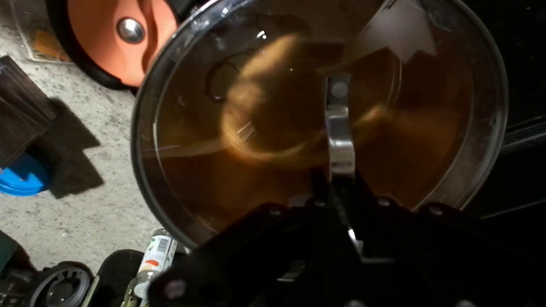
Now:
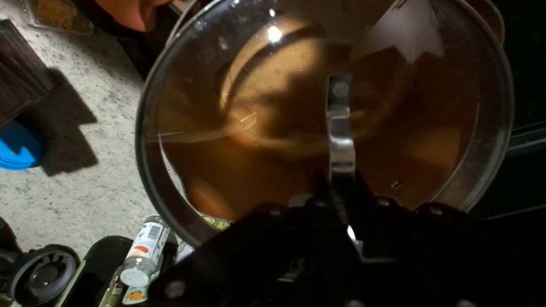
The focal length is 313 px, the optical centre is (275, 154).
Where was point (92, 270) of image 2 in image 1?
[106, 283]
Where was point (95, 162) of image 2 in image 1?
[101, 182]
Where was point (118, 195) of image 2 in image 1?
[126, 211]
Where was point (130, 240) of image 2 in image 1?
[140, 253]
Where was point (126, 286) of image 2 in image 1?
[140, 299]
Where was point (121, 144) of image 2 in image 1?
[125, 164]
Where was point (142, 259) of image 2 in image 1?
[153, 272]
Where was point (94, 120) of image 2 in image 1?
[97, 143]
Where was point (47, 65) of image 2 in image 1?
[49, 96]
